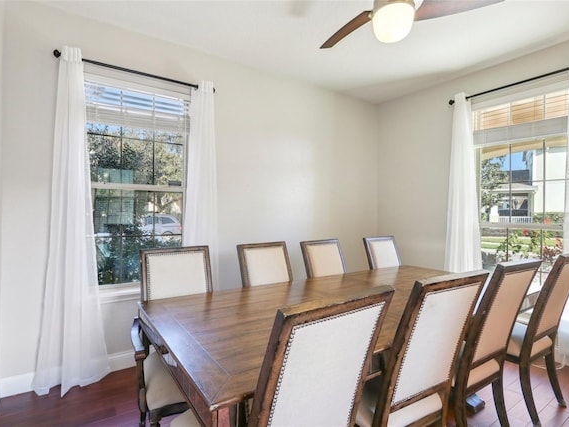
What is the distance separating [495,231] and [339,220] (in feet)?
5.28

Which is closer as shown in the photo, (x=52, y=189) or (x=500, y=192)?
(x=52, y=189)

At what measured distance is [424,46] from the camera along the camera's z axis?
8.79 ft

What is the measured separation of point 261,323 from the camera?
1411 mm

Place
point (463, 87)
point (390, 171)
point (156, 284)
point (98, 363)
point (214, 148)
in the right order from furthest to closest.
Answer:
point (390, 171)
point (463, 87)
point (214, 148)
point (98, 363)
point (156, 284)

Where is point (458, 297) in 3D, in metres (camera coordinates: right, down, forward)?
(0.69, 0.33, 1.24)

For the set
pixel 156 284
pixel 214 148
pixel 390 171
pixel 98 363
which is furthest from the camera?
pixel 390 171

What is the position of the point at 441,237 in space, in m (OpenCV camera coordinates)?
(1.76, 0.27, 3.49)

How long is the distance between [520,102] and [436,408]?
9.74ft

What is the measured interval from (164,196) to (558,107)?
11.7 ft

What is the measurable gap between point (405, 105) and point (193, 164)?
2775 millimetres

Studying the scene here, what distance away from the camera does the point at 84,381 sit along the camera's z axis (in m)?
2.11

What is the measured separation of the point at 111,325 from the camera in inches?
92.7

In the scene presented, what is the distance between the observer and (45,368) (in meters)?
2.01

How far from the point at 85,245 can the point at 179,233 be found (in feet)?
2.52

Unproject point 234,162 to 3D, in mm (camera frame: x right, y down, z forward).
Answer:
(-496, -502, 2982)

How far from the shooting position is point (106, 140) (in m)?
2.38

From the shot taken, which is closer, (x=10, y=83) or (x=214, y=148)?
(x=10, y=83)

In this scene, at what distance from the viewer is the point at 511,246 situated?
3.09 m

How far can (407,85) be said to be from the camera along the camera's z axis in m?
3.55

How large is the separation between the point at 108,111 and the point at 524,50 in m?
3.59

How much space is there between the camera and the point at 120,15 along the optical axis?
223cm
